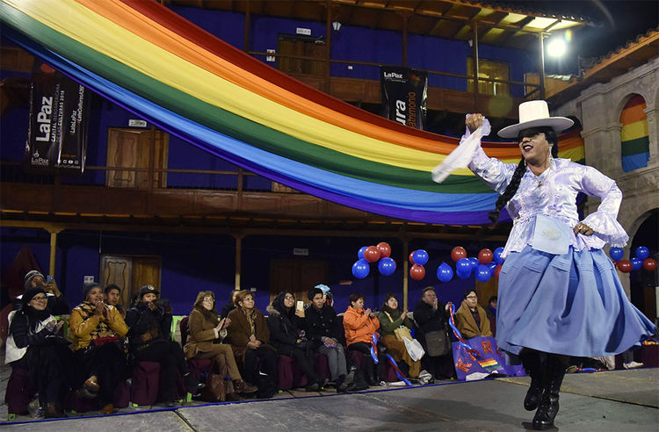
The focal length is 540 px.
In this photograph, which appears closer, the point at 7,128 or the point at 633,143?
the point at 633,143

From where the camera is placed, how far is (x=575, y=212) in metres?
2.74

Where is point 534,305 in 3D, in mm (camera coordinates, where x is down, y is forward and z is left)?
(414, 2525, -951)

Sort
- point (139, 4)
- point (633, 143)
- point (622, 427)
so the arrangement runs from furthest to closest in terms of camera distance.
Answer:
point (633, 143) > point (139, 4) > point (622, 427)

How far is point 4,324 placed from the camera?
1012cm

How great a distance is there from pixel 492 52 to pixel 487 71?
1.87 feet

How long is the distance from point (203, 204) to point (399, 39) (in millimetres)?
6989

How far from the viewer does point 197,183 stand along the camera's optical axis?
13.3 metres

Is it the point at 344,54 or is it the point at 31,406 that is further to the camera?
the point at 344,54

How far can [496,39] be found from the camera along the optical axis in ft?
48.7

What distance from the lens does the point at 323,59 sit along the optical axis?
12.3 m

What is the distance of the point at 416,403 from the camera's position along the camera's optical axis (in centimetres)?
342

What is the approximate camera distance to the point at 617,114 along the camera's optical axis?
10867 millimetres

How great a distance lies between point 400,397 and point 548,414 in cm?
131

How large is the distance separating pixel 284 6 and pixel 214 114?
11.2m

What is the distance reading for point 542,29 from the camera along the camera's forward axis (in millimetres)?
13922

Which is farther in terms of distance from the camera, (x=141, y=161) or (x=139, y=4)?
(x=141, y=161)

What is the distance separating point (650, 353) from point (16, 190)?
12.0m

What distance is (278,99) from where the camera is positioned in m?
3.51

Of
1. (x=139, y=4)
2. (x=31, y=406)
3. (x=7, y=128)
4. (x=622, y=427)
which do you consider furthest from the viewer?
(x=7, y=128)

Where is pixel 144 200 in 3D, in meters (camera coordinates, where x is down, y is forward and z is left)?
(-0.33, 11.65, 3.96)

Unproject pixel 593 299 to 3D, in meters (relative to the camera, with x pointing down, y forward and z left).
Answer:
(0.39, 2.51, -1.21)

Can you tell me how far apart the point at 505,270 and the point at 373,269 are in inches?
435
